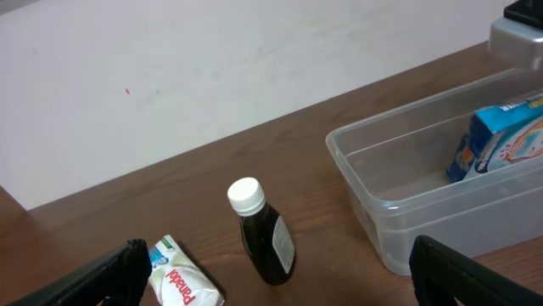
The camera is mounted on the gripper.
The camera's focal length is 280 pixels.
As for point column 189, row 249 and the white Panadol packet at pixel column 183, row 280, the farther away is point column 189, row 249.
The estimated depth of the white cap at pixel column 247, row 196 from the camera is twenty-three centimetres.
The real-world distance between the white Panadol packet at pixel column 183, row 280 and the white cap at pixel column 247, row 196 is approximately twelve centimetres.
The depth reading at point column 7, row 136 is fifty-six centimetres.
